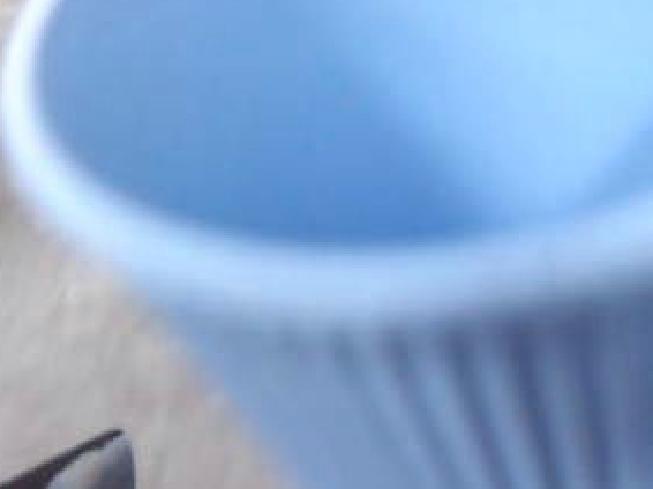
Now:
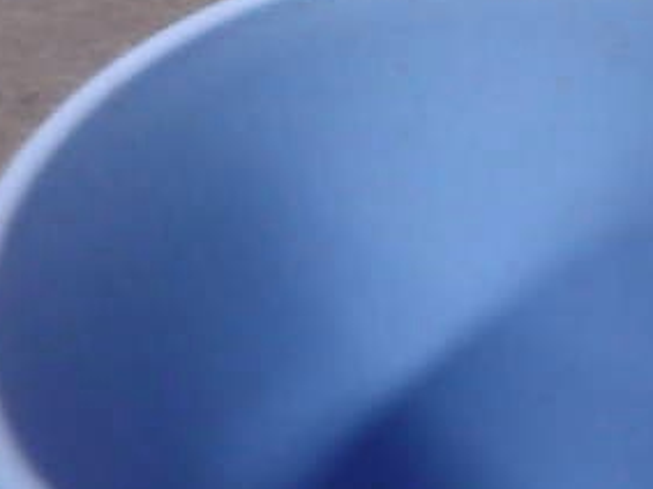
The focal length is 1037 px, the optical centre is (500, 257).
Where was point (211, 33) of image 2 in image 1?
moved
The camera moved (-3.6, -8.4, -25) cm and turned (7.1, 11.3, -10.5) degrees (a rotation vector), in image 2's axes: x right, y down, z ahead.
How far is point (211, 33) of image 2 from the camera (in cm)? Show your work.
In image 1: it moved, so can't triangulate
Depth by eye ≈ 9.9 cm
